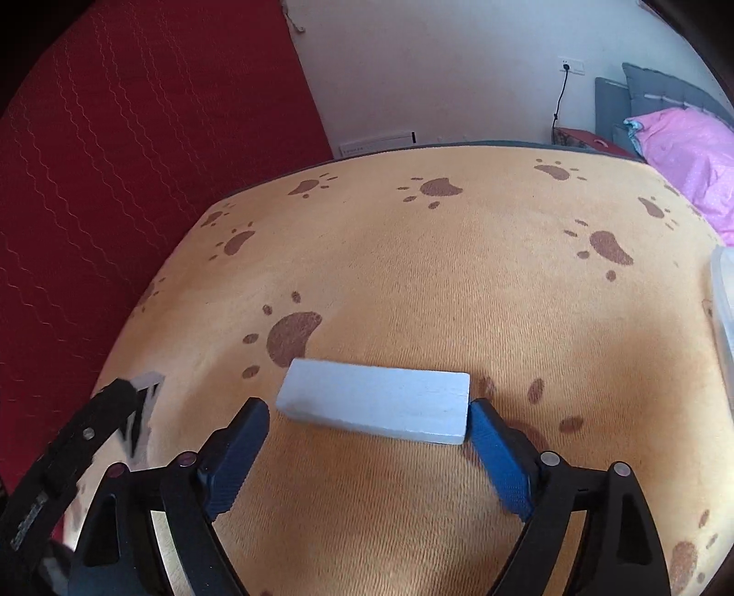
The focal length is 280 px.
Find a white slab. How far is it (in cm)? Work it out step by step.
Location: (388, 402)
Edges: (369, 433), (375, 366)
Size in pixels = sqrt((375 - 369)^2 + (433 - 366)^2) = 67 px
Actual size: about 3.1 cm
Depth = focal length * actual size / size in pixels = 280 * 3.1 / 67 = 13.0 cm
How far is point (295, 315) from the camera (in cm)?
18.9
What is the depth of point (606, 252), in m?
0.155
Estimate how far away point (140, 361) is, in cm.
21.1
